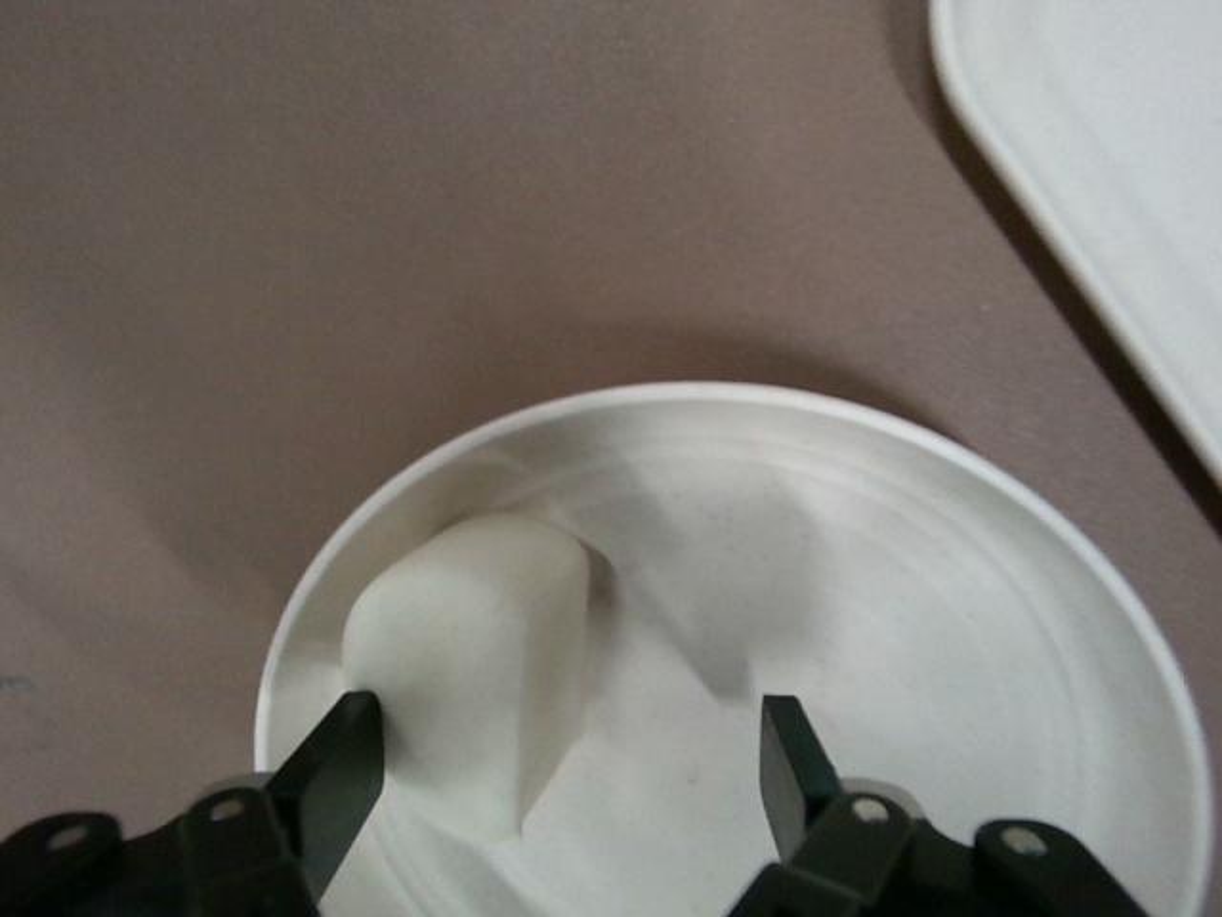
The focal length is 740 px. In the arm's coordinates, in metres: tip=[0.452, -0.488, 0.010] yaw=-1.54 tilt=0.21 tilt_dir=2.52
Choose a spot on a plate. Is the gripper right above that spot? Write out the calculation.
Plate: pixel (808, 545)
Where the gripper would land: (570, 746)
Gap right in the image ≈ 0.051 m
Gap up in the image ≈ 0.043 m
Image right, in the arm's axes = (cos(yaw), sin(yaw)) = (cos(-1.54), sin(-1.54)) = (0.031, -1.000)
Image up, in the arm's axes = (-sin(yaw), cos(yaw)) = (1.000, 0.031)
Move = gap right × image right + gap up × image up = 0.051 × (0.031, -1.000) + 0.043 × (1.000, 0.031) = (0.045, -0.050) m
Goal = tip + move = (0.452, -0.488) + (0.045, -0.050) = (0.497, -0.538) m
Length of the move = √(0.045² + (-0.050)²) = 0.067 m
Lined up (within 0.02 m)? 0.067 ≥ 0.02, so no
